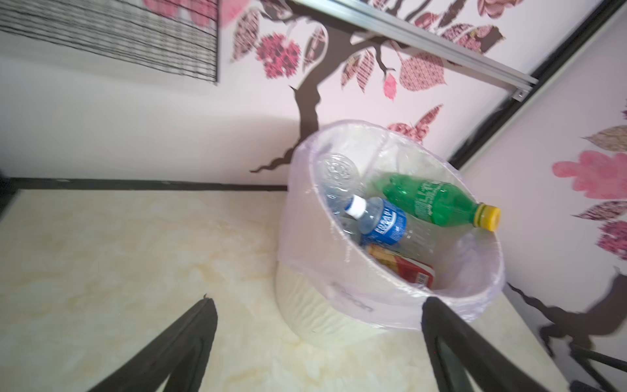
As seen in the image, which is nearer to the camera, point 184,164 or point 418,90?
point 184,164

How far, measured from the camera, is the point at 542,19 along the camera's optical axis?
1.697 feet

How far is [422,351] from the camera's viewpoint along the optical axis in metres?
0.46

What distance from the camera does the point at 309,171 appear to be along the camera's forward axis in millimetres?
233

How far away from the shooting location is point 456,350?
73mm

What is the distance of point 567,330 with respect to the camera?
580 millimetres

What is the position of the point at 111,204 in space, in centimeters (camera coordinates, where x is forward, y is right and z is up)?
(43.6, -41.0, -3.2)

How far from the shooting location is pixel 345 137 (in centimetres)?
34.1

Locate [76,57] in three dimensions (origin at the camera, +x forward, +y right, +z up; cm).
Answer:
(32.9, -36.2, 18.1)

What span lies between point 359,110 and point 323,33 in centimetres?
20.1

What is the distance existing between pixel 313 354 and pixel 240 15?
548 millimetres

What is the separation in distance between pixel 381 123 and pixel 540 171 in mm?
479

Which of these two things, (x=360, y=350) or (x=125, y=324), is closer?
(x=125, y=324)

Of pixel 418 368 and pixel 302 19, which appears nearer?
pixel 302 19

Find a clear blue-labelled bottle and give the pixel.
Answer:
[382, 224]

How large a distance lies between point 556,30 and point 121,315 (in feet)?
3.54

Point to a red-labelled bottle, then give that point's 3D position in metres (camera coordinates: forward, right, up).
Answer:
(407, 270), at (0.289, 0.119, -0.103)

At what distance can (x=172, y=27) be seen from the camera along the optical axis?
0.34m

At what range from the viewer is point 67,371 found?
285 millimetres

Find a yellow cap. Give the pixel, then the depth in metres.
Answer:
(490, 218), 0.262 metres
